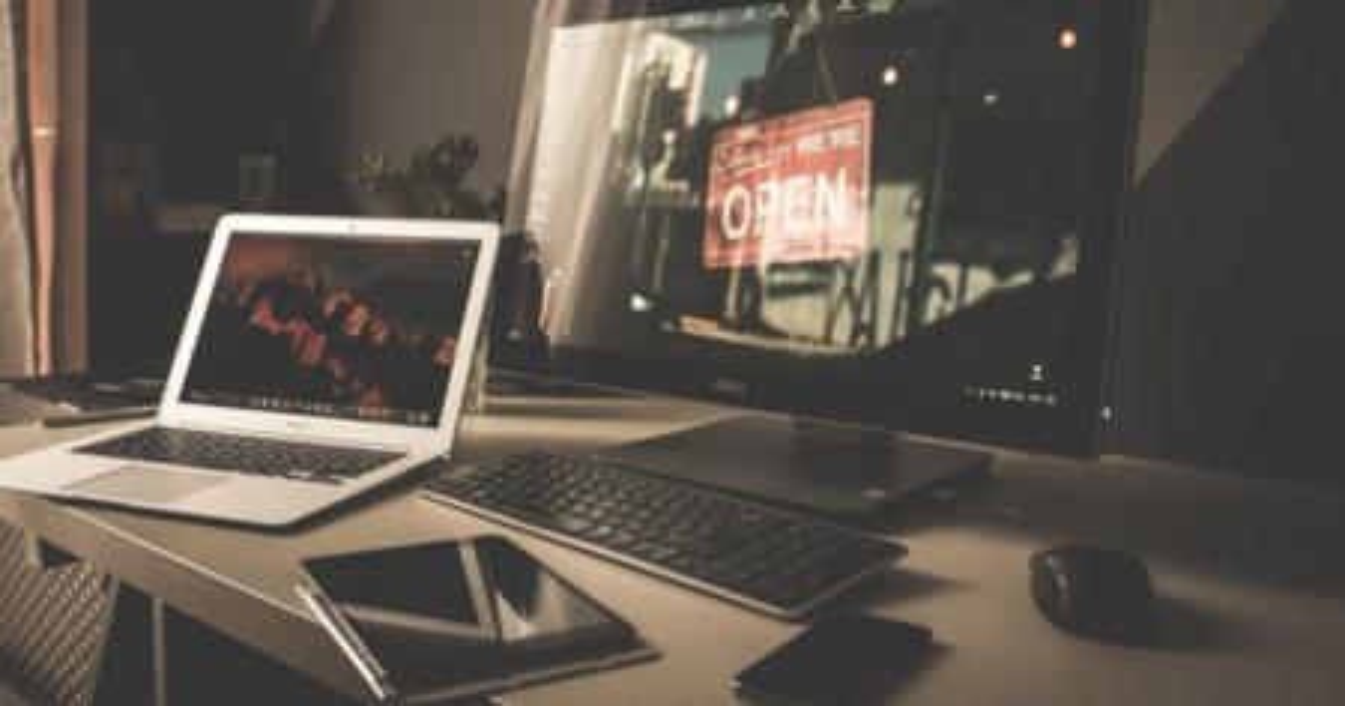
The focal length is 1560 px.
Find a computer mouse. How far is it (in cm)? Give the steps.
Position in the image: (1095, 593)
Edge pixels: (1029, 563), (1155, 620)
Size in the image = sqrt((1155 - 1029)^2 + (620 - 563)^2) = 138 px
Actual size: about 8.8 cm
Depth = focal length * actual size / size in the image = 1560 * 8.8 / 138 = 99.5 cm
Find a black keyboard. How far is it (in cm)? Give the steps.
Position in the image: (671, 530)
Edge pixels: (431, 477), (886, 566)
Size in the image = sqrt((886 - 431)^2 + (566 - 477)^2) = 464 px
Actual size: about 32.7 cm
Depth = focal length * actual size / size in the image = 1560 * 32.7 / 464 = 109.9 cm
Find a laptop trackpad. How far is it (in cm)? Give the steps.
Position in the image: (144, 486)
Edge pixels: (61, 489), (228, 480)
Size in the image = sqrt((228 - 61)^2 + (489 - 480)^2) = 167 px
Actual size: about 13.3 cm
Depth = focal length * actual size / size in the image = 1560 * 13.3 / 167 = 124.2 cm
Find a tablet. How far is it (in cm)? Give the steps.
Position in the image: (464, 593)
Edge pixels: (303, 566), (632, 629)
Size in the image = sqrt((632 - 303)^2 + (629 - 566)^2) = 335 px
Actual size: about 21.4 cm
Depth = focal length * actual size / size in the image = 1560 * 21.4 / 335 = 99.7 cm
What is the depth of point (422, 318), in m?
1.456
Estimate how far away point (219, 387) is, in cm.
148.7
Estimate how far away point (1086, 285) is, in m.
1.181
